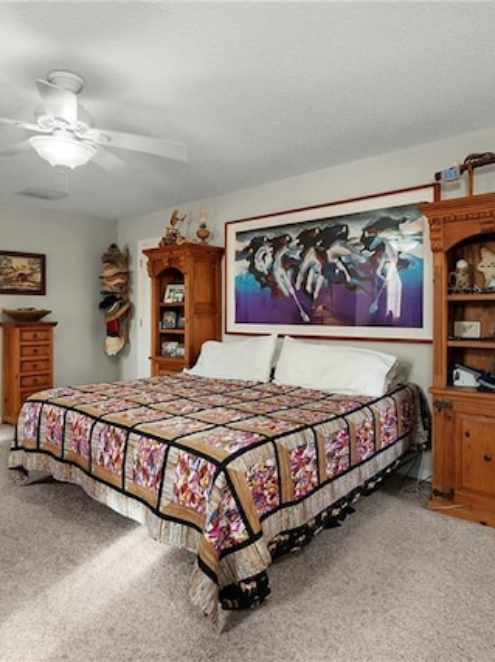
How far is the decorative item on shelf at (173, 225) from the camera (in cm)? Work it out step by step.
Edges: (177, 209), (163, 245)
Physical size ≈ 40.3 cm
Size in the image = √((177 - 163)² + (245 - 209)²) = 39 px
Focal length ≈ 460 px
Distance from the camera = focal length × physical size / size in the image = 460 × 40.3 / 39 = 475.3 cm
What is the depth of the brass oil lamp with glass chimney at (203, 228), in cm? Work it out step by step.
Edges: (201, 209), (206, 243)
Physical size ≈ 35.1 cm
Size in the image = √((206 - 201)² + (243 - 209)²) = 34 px
Distance from the camera = focal length × physical size / size in the image = 460 × 35.1 / 34 = 474.9 cm
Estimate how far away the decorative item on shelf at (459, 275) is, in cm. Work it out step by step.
Edges: (461, 258), (460, 293)
Physical size ≈ 23.3 cm
Size in the image = √((461 - 460)² + (293 - 258)²) = 35 px
Distance from the camera = focal length × physical size / size in the image = 460 × 23.3 / 35 = 306.2 cm
